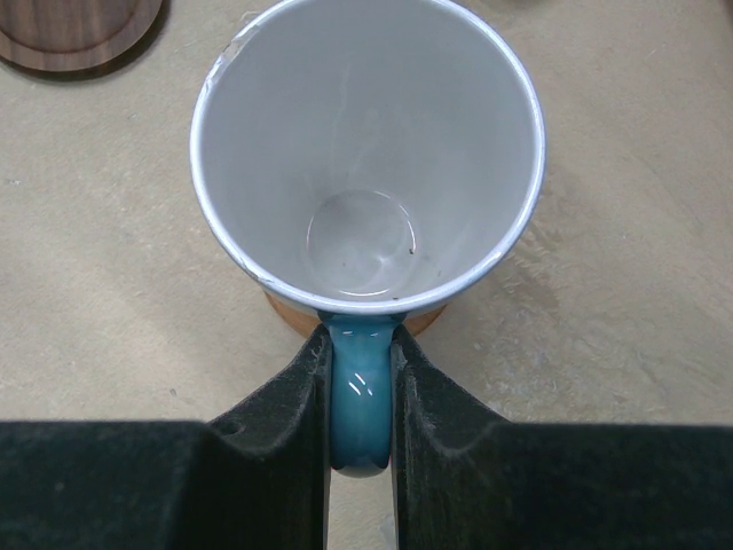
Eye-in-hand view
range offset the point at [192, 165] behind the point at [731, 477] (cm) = 7.8
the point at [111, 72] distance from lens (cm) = 22.8
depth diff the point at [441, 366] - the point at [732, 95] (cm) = -3.5
